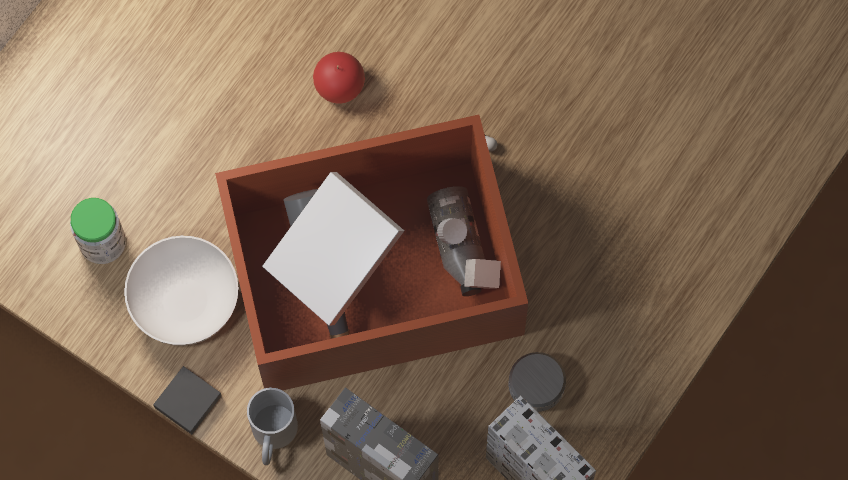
The range from the camera to the spot at pixel (620, 54) is 385cm.
The scene depth at the box at pixel (333, 248) is 356cm.
The range from the camera to the mug at pixel (272, 420) is 367cm.
The camera is separated from the bottle at pixel (465, 249) by 369cm.
From the viewpoint of this photo, the spot at pixel (395, 308) is 372cm away.
Between the bottle at pixel (465, 249) and the box at pixel (333, 248), the distance is 23cm.
The image puts the jar at pixel (97, 230) at a depth of 364cm.
From the lens, the spot at pixel (382, 162) is about 370cm away.
